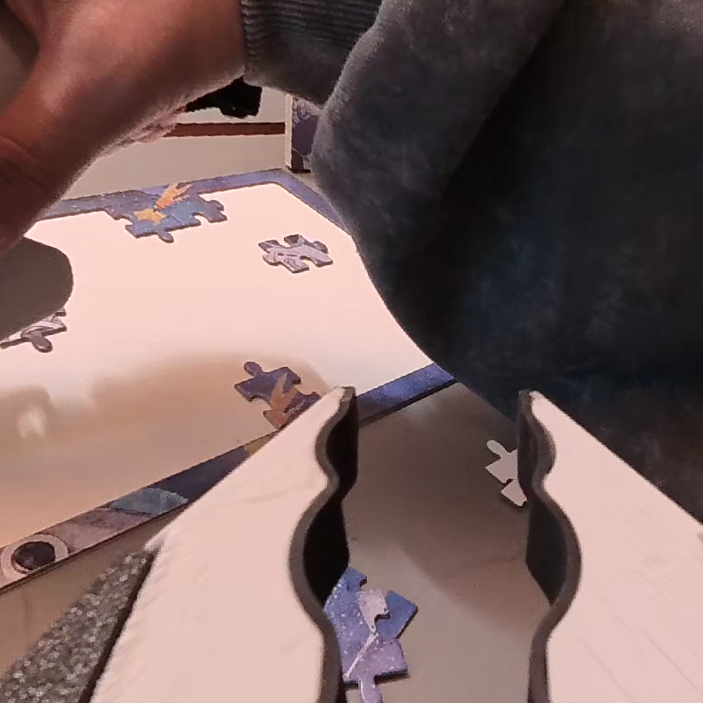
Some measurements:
- What's the distance to pixel (215, 4) from the camera position? I need it in inches.
- about 8.7 in
- Where along the depth axis is pixel (271, 47), counting from the camera? I need it in inches.
- about 9.0 in
- distance camera pixel (81, 101)
I need it in inches.
- about 8.4 in
- Not the pixel distance, the real one: how far is pixel (125, 362) from pixel (215, 4)? I need it in inches.
- about 5.8 in
